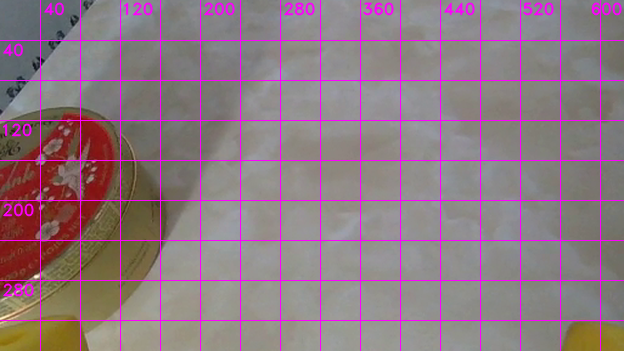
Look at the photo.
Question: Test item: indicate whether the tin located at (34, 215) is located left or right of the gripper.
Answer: left

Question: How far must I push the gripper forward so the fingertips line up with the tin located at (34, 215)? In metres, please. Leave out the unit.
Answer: 0.080

